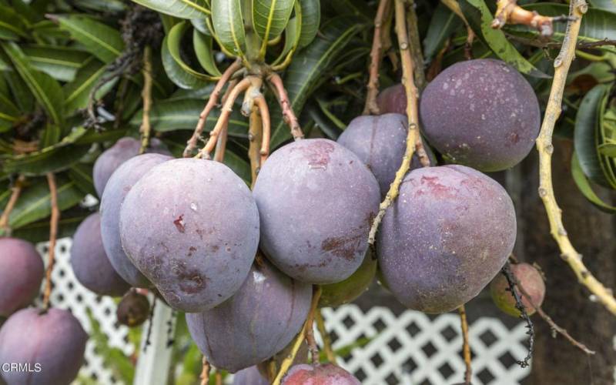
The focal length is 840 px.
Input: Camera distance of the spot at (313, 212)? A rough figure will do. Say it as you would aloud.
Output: Fifty-one centimetres
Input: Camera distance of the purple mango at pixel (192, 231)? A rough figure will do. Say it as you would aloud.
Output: Fifty centimetres
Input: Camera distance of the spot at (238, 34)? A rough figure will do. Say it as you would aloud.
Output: Fifty-eight centimetres
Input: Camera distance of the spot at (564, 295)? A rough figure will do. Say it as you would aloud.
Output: Eighty-six centimetres
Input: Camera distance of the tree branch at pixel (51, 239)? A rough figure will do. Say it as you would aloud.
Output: Seventy-seven centimetres
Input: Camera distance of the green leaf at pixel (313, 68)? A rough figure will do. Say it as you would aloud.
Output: Sixty-five centimetres
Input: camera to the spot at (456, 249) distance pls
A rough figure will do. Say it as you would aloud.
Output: Fifty-one centimetres
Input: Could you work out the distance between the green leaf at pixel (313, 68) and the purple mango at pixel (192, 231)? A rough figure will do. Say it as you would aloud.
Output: Twenty-one centimetres
